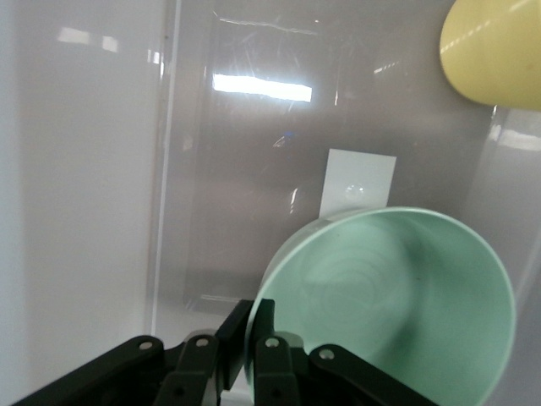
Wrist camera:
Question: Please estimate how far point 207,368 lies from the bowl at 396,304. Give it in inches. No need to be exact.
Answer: 5 inches.

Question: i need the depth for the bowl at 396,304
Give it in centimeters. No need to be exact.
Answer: 18 centimeters.

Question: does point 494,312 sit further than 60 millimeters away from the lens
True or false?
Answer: True.

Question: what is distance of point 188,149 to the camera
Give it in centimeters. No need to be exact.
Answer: 18 centimeters.

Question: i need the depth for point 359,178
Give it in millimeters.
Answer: 176 millimeters.

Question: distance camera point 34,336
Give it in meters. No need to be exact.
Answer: 0.21 meters.

